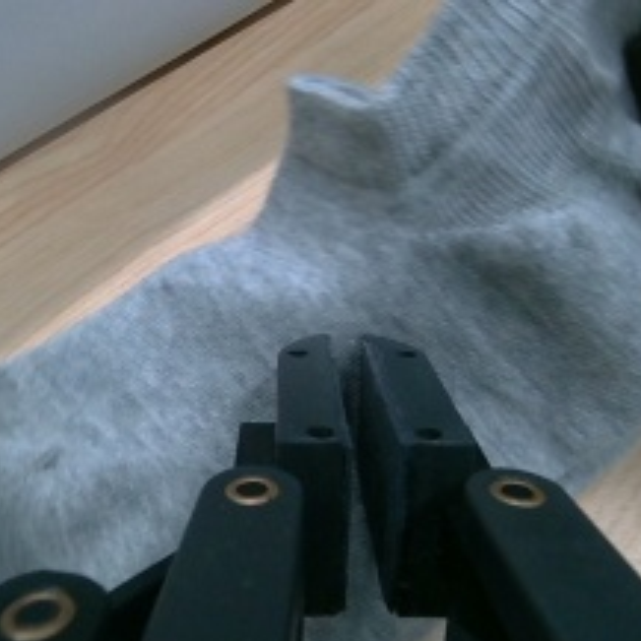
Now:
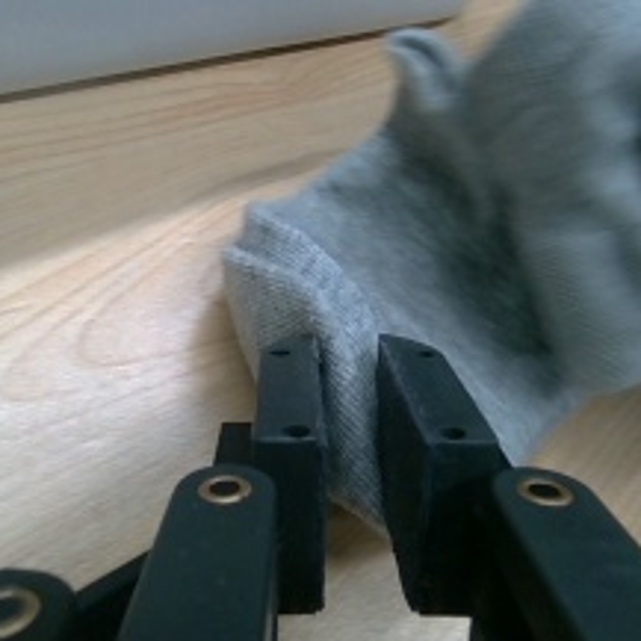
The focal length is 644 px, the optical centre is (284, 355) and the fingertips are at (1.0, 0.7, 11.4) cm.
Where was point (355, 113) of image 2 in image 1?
[205, 151]
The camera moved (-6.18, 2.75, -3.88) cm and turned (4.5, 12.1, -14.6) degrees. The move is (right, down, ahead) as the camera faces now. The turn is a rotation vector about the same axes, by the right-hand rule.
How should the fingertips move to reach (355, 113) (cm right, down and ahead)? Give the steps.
Same point in image 1: (205, 151)
Lens distortion: small
Corrected for the turn = (205, 151) rotated by (-4.5, -12.1, 14.6) degrees = (116, 167)
Shift in x = 116 - 355 = -239 px
Pixels from centre = 116 - 284 = -168 px
Depth = (focal length * move right - pixels from centre * move ahead) / shift = (644 * (-6.18) - (-168) * (-3.88)) / (-239) = (-3979.92 - 651.84) / (-239) = -4631.76 / (-239) = 19.4 cm
Right of the camera = (x - centre x) * depth / focal length = (355 - 284) * 19.4 / 644 = 2.1 cm
Down from the camera = (y - centre y) * depth / focal length = (113 - 355) * 19.4 / 644 = -7.3 cm
From the fingertips = (right, down, depth) - fingertips = (2.1, -7.3, 19.4) - (1.0, 0.7, 11.4) = (1.1, -8.0, 8.0) cm
Between the fingers? no
